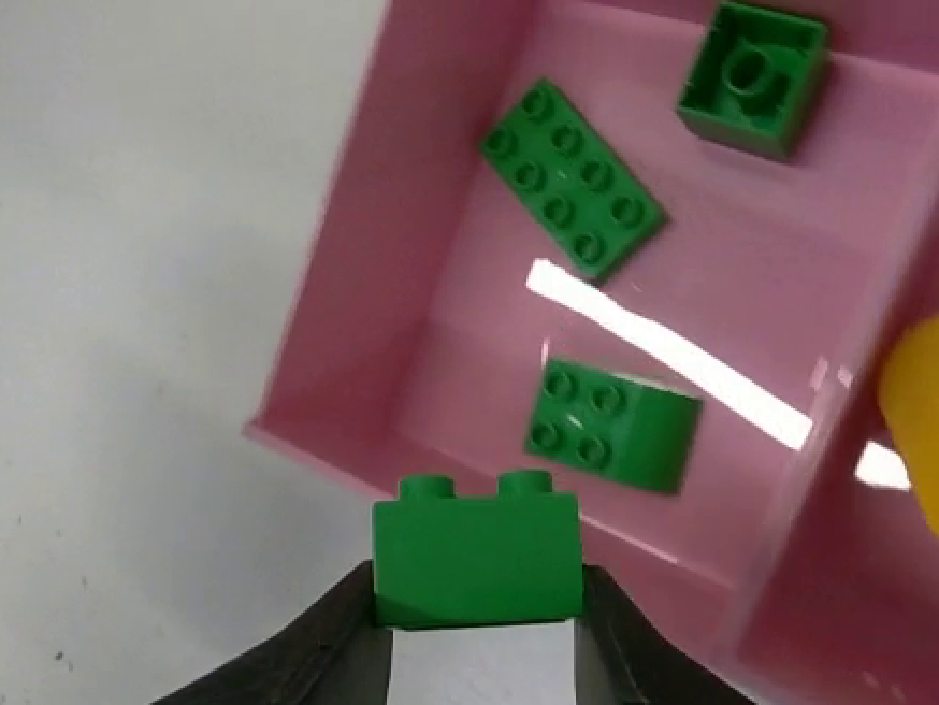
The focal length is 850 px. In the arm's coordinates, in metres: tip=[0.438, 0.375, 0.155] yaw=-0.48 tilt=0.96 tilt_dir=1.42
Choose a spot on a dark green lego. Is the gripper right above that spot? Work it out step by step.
Dark green lego: pixel (478, 553)
Going straight down, the gripper lands at: (482, 583)
Offset right in the image ≈ 0.007 m
Offset up in the image ≈ 0.007 m
Image right, in the arm's axes = (cos(yaw), sin(yaw)) = (cos(-0.48), sin(-0.48)) = (0.887, -0.462)
Image up, in the arm's axes = (-sin(yaw), cos(yaw)) = (0.462, 0.887)
Move = offset right × image right + offset up × image up = 0.007 × (0.887, -0.462) + 0.007 × (0.462, 0.887) = (0.009, 0.003) m
Target = tip + move = (0.438, 0.375) + (0.009, 0.003) = (0.447, 0.378) m
Distance to move = √(0.009² + 0.003²) = 0.009 m
Lined up (within 0.02 m)? 0.009 < 0.02, so yes
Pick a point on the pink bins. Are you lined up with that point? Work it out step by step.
Pink bins: pixel (454, 224)
Going straight down, the gripper lands at: (482, 583)
Offset right in the image ≈ -0.076 m
Offset up in the image ≈ 0.111 m
Image right, in the arm's axes = (cos(yaw), sin(yaw)) = (cos(-0.48), sin(-0.48)) = (0.887, -0.462)
Image up, in the arm's axes = (-sin(yaw), cos(yaw)) = (0.462, 0.887)
Move = offset right × image right + offset up × image up = -0.076 × (0.887, -0.462) + 0.111 × (0.462, 0.887) = (-0.016, 0.134) m
Target = tip + move = (0.438, 0.375) + (-0.016, 0.134) = (0.422, 0.509) m
Distance to move = √((-0.016)² + 0.134²) = 0.135 m
Lined up (within 0.02 m)? 0.135 ≥ 0.02, so no
